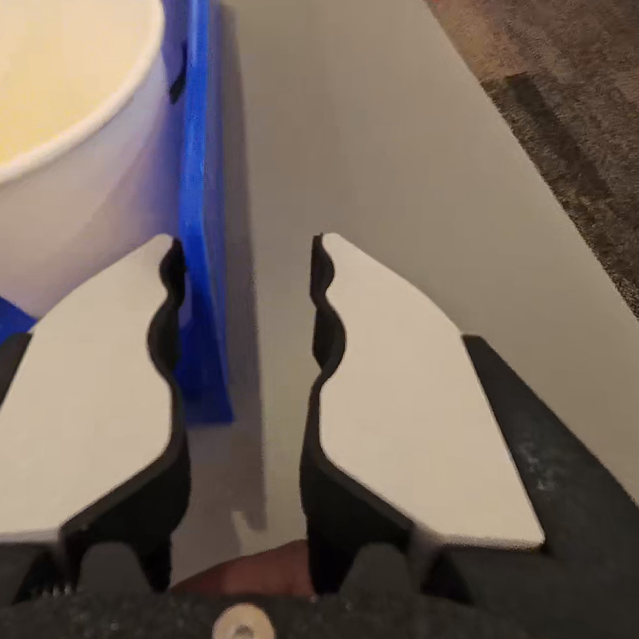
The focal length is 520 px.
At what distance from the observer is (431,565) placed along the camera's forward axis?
0.224 feet

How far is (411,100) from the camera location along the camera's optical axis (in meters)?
0.25

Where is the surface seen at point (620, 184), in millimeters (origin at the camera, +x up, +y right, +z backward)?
(288, 603, -1156)

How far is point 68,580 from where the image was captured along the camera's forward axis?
0.208 ft

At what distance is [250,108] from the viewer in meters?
0.26

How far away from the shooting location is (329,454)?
7.4cm

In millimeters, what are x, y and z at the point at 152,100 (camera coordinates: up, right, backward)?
(51, -40, -111)

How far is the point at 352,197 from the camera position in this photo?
22.5 centimetres

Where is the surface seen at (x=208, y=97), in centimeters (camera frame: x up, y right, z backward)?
(6.3, -3.3, -13.9)

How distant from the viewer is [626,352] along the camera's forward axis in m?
0.19

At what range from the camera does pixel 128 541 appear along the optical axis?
7.0cm

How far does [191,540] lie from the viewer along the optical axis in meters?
0.16
